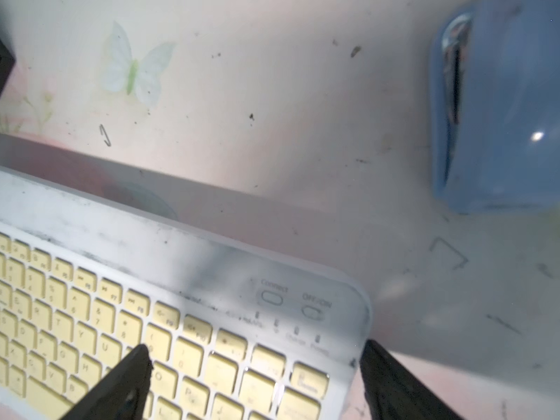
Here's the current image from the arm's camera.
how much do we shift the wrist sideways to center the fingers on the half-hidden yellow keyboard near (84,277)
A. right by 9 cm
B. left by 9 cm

B.

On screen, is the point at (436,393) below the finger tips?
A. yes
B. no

A.

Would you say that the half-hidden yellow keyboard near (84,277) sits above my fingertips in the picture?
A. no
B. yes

B.

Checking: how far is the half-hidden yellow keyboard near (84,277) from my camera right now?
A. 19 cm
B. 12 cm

B.

